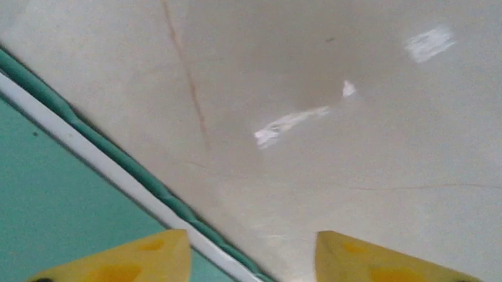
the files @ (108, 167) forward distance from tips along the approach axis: 4.0 centimetres
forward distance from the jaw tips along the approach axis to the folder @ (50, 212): 4.5 centimetres
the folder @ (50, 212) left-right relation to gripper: Left
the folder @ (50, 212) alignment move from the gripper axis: Left: 9.2 centimetres, down: 2.8 centimetres
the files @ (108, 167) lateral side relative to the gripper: Left
